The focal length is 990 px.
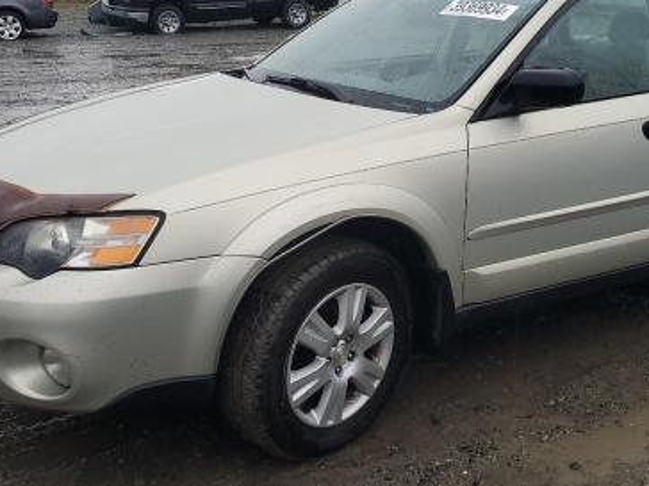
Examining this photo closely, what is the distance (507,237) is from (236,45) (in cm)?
1522

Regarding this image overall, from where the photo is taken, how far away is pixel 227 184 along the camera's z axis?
3.15 m

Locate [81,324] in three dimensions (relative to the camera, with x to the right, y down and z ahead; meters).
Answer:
(-0.70, 0.24, 2.95)

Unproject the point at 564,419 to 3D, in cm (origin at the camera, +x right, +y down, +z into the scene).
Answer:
(91, 67, 373)

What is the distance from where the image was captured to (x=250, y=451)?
353 cm

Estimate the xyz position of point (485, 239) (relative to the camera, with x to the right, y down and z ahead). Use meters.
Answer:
(0.60, -0.01, 3.67)

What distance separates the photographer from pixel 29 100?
444 inches

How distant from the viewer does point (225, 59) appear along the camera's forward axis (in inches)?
619

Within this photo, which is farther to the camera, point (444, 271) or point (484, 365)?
point (484, 365)

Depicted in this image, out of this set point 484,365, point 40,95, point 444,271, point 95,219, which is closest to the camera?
point 95,219

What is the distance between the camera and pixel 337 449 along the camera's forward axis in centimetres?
349

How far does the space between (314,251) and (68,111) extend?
1412 millimetres

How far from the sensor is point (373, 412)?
356 centimetres

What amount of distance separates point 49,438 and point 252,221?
117cm

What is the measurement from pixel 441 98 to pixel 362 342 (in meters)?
0.97

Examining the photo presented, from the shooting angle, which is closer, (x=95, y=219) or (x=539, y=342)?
(x=95, y=219)

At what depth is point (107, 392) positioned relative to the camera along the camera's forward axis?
3059 millimetres

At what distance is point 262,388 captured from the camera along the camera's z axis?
320cm

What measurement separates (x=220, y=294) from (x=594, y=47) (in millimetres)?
1988

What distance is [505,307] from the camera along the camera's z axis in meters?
3.84

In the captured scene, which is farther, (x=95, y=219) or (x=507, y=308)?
(x=507, y=308)

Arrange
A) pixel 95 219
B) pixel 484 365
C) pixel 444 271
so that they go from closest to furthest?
1. pixel 95 219
2. pixel 444 271
3. pixel 484 365

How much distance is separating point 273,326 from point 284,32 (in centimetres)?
1914
